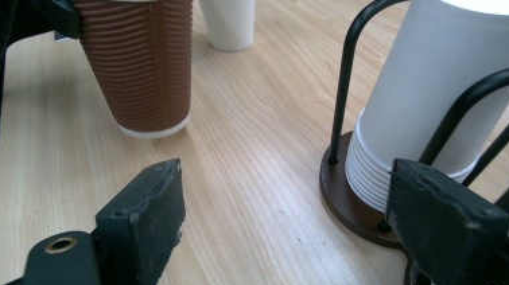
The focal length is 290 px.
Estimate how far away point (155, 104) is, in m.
0.221
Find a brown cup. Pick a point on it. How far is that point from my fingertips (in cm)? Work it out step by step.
Where the fingertips would meet: at (285, 178), depth ≈ 11.2 cm
Brown cup: at (135, 32), depth ≈ 17.9 cm
Ahead = object depth − fingertip depth = 17.9 − 11.2 = 6.7 cm
Right of the fingertips ≈ -8.7 cm
Down from the fingertips ≈ -8.6 cm
Total distance = √(ahead² + right² + down²) = √(6.7² + (-8.7)² + (-8.6)²) = 13.9 cm
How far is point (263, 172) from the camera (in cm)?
24.6
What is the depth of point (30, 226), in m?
0.228
